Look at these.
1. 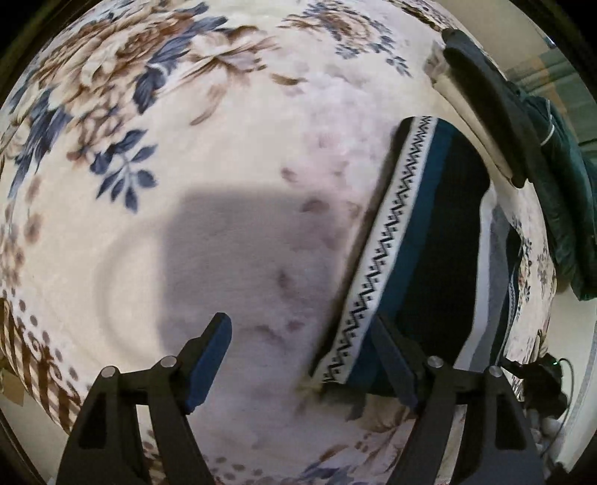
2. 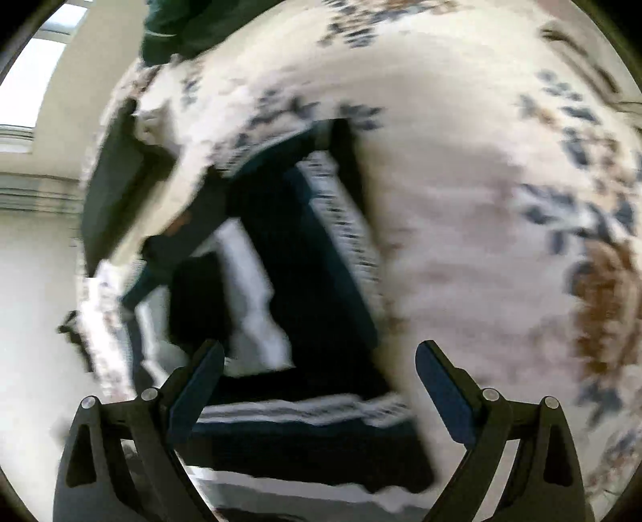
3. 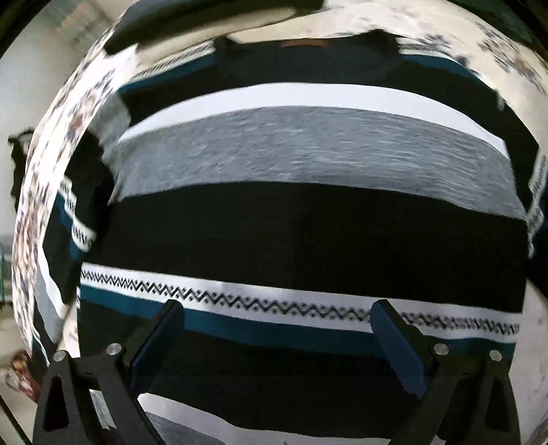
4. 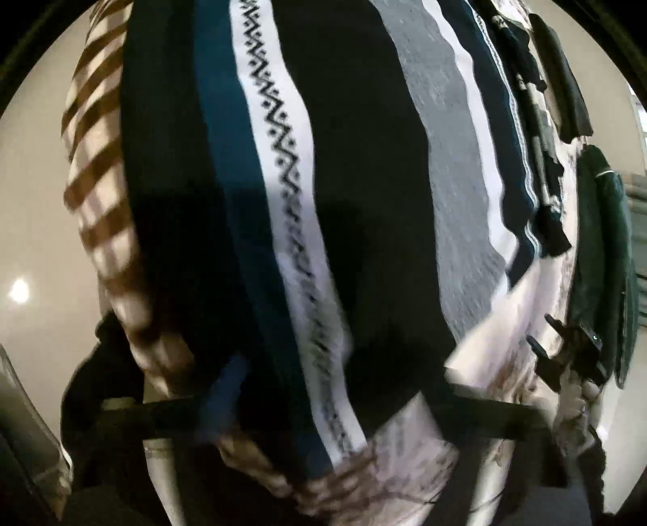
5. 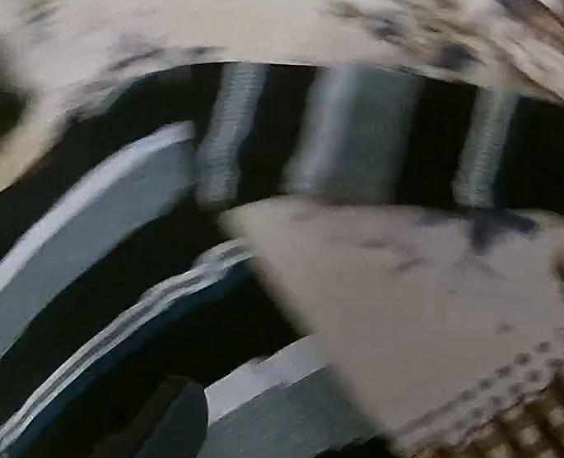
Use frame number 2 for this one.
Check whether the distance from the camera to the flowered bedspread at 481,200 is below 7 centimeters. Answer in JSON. {"estimate": false}
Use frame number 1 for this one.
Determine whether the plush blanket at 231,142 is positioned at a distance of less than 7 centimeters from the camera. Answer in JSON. {"estimate": false}
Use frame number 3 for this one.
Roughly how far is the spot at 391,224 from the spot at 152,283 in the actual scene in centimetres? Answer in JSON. {"estimate_cm": 19.2}
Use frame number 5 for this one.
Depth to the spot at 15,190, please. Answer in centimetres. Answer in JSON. {"estimate_cm": 59.3}
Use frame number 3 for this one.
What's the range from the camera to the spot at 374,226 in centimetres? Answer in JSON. {"estimate_cm": 14.5}
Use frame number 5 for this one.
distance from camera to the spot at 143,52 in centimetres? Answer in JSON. {"estimate_cm": 58.3}
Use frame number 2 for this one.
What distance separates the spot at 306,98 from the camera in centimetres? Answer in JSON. {"estimate_cm": 23.3}
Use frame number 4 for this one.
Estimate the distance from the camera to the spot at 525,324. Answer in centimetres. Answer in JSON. {"estimate_cm": 24.6}
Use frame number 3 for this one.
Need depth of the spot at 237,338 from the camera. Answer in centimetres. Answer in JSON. {"estimate_cm": 14.4}
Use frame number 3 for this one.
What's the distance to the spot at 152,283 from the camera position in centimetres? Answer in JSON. {"estimate_cm": 16.6}
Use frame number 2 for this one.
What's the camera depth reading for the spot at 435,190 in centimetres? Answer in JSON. {"estimate_cm": 18.5}
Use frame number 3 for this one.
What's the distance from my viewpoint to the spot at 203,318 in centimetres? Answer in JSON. {"estimate_cm": 15.1}
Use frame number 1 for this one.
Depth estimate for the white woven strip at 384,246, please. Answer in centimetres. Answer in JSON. {"estimate_cm": 16.2}
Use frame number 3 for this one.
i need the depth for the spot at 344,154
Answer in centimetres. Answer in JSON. {"estimate_cm": 15.8}
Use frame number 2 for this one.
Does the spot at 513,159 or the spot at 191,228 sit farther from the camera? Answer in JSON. {"estimate": "spot at 191,228"}
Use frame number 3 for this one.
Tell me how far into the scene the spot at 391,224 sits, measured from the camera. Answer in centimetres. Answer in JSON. {"estimate_cm": 14.3}
